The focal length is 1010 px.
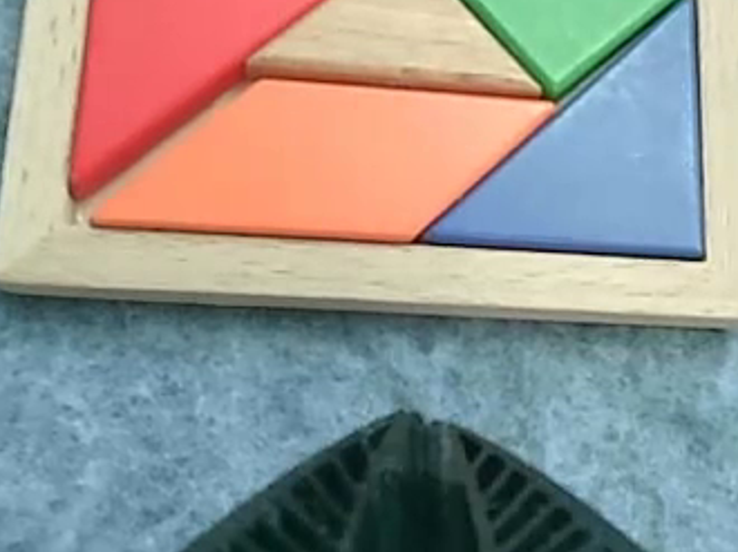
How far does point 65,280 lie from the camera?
160 millimetres

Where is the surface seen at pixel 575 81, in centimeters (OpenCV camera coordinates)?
(3.6, -3.4, 17.1)

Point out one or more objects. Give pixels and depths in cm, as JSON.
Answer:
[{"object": "tray", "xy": [376, 278], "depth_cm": 16.3}]

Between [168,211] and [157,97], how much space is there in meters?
0.019

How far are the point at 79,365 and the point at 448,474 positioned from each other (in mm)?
75

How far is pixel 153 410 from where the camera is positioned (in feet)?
0.541

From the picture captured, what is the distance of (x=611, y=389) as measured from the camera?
17.0cm

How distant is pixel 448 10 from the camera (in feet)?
0.565

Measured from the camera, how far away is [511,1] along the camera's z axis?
0.172m

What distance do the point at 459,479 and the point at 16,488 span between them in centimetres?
7.9

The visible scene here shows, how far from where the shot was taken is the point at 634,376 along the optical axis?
0.559 ft

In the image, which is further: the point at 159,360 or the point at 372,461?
the point at 159,360

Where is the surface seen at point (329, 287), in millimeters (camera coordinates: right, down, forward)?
(-6, 2, 162)

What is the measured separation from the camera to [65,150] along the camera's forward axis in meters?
0.165

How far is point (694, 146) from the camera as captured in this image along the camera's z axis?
170mm

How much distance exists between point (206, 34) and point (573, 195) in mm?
66

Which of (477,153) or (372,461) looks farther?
(477,153)
